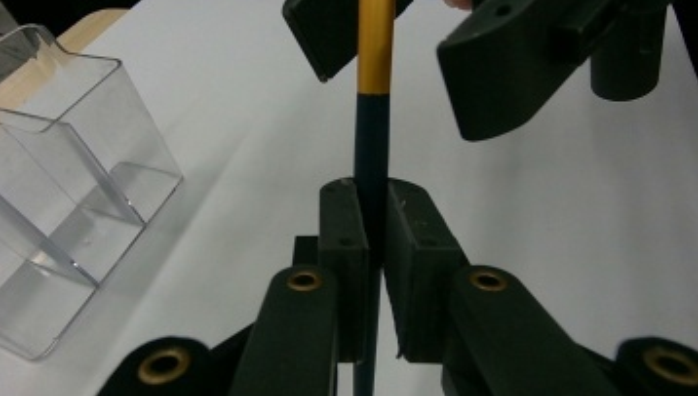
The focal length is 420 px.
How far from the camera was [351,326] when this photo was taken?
7.7 centimetres

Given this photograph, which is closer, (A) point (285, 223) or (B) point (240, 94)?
(A) point (285, 223)

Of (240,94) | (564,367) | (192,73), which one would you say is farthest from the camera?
(192,73)

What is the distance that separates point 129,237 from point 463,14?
0.321m

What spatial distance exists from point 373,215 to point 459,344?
37mm

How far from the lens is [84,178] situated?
0.648ft

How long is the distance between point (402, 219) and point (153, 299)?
18.2cm

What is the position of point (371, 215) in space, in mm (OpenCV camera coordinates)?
(5, 4, 98)

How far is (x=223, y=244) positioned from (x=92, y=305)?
0.073 metres

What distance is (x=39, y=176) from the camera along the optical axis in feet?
0.575

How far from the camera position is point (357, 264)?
0.244 ft

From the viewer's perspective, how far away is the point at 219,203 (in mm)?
256

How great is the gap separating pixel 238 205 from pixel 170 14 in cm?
28.9

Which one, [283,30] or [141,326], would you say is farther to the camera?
[283,30]

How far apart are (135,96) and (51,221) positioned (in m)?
0.074

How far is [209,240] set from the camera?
0.239 m

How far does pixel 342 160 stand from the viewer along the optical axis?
270 mm

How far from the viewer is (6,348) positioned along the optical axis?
0.203 m

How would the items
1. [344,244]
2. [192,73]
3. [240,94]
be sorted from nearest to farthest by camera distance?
[344,244], [240,94], [192,73]

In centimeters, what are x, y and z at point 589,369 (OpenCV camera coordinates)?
(2.9, 2.1, 5.2)

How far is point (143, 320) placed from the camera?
21.0 centimetres

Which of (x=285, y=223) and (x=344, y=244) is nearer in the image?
(x=344, y=244)

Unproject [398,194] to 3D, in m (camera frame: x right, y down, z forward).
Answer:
(0.011, -0.001, 0.092)
